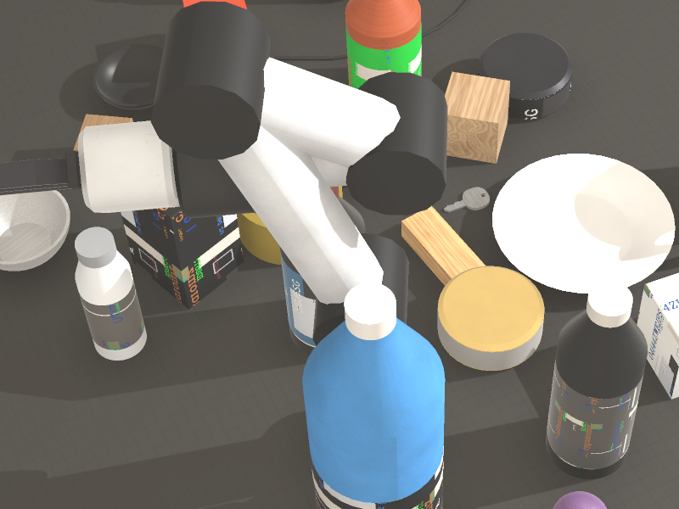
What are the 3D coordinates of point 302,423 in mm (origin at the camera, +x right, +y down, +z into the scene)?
(-29, 133, 1194)

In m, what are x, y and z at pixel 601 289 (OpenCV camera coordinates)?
(0.177, 0.024, 1.030)

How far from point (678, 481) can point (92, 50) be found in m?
0.69

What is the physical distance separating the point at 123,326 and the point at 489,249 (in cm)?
31.7

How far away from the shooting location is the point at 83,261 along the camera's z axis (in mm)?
1151

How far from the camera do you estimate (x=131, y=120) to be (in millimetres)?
1349

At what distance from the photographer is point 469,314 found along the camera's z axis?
1210 mm

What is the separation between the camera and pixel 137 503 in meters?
1.16

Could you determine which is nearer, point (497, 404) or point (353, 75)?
point (497, 404)

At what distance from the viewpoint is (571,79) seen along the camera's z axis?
1414 mm

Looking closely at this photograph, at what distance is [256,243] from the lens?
4.207 ft

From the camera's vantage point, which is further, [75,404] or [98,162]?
[75,404]

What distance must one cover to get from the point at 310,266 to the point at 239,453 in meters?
0.26

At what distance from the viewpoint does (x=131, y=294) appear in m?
1.19

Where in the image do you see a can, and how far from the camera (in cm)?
(490, 318), 120.6 cm

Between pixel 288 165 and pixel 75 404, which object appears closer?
pixel 288 165

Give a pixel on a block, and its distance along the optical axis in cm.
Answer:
[438,244], 127.3 cm

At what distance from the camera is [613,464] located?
1144 mm

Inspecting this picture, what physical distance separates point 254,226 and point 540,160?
260mm
